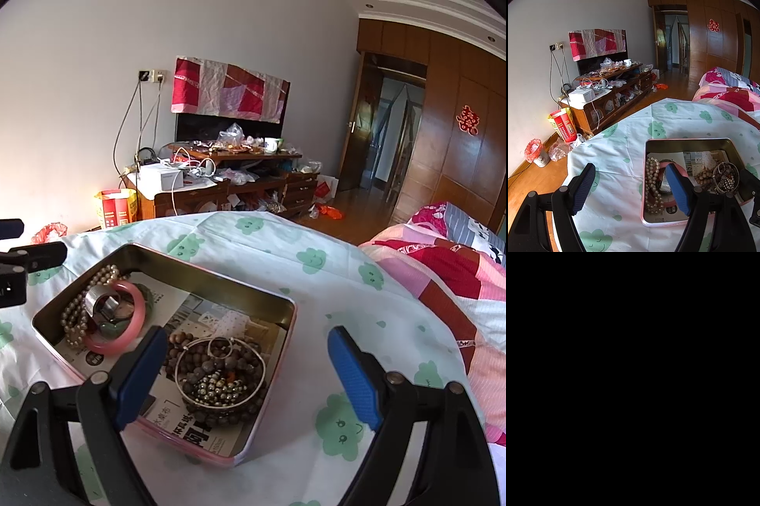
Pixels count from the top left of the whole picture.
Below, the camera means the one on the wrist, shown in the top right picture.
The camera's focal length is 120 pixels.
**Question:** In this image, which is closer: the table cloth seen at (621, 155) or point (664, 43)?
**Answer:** The table cloth seen at (621, 155).

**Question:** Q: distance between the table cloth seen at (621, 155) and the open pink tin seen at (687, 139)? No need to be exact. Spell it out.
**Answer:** Five inches.

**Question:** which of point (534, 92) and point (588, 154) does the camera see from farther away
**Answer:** Point (534, 92).

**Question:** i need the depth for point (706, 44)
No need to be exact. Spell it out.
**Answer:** Seventy-three inches.

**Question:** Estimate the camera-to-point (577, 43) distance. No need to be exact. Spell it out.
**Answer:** Thirty-five inches.

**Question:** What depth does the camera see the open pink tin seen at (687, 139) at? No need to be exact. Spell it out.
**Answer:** Eight inches.

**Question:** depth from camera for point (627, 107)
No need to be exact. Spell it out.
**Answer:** Fifty-nine inches.

